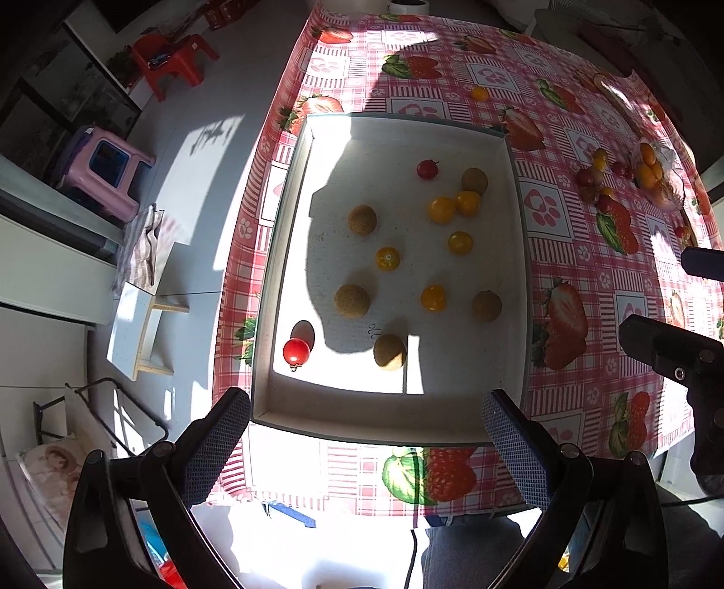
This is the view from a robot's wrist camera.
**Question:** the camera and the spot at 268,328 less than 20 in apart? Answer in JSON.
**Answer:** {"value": true}

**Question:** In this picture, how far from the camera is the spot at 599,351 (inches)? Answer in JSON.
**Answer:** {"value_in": 8}

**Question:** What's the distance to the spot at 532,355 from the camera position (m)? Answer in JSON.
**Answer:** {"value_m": 0.22}

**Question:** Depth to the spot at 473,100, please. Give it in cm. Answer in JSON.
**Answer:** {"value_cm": 27}

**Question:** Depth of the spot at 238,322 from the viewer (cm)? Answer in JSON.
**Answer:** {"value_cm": 21}

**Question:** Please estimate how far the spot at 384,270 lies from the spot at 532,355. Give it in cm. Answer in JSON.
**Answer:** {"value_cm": 15}

